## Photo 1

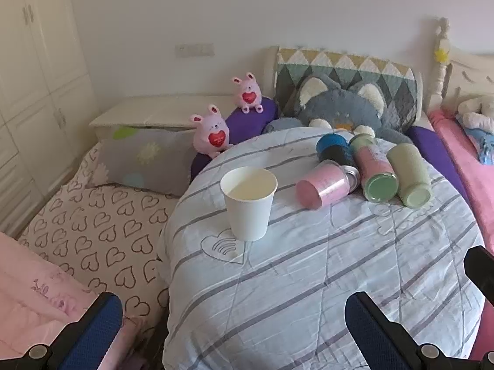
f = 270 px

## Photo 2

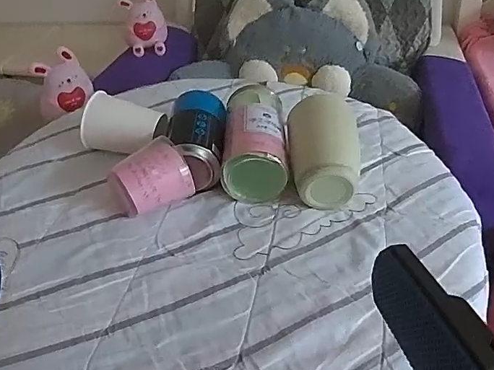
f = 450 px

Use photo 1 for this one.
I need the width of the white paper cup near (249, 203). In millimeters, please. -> Close to 61mm.
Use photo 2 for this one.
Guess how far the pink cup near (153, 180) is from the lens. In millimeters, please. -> The pink cup near (153, 180) sits about 424mm away.
